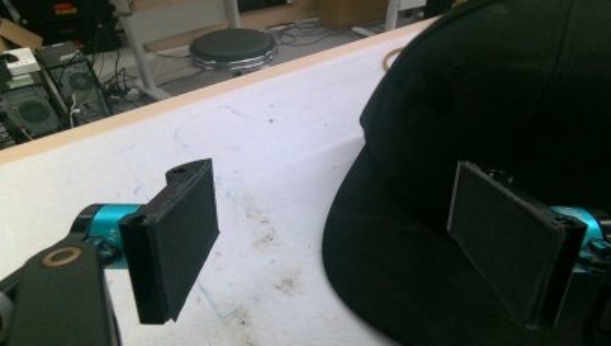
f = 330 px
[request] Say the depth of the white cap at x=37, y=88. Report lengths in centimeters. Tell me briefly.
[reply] I'd need a view that shows the white cap, and this one doesn't.
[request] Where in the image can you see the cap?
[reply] x=512, y=94
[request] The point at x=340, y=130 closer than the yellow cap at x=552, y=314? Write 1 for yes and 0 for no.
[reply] I'd need a view that shows the yellow cap, and this one doesn't.
